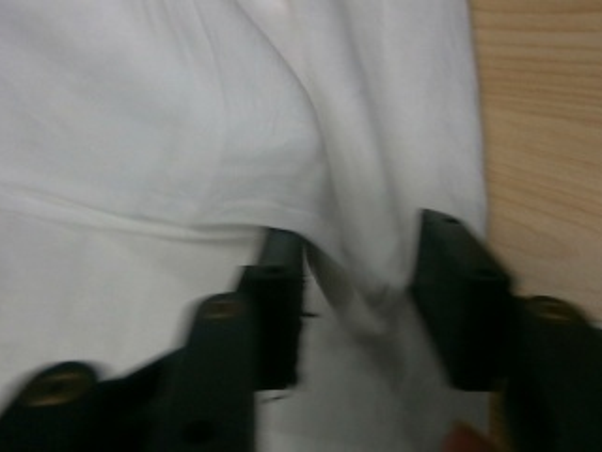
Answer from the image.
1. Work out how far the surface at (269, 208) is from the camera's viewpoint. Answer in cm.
It's roughly 13.3 cm from the lens.
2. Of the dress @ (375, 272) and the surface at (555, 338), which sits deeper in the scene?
The dress @ (375, 272) is deeper.
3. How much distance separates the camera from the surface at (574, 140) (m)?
Estimated at 0.135 m.
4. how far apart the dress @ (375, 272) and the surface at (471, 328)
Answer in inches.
Best guess: 1.7 in.
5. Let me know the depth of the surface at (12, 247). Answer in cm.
I'd estimate 17.8 cm.
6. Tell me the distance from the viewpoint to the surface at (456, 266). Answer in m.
About 0.075 m from the camera.
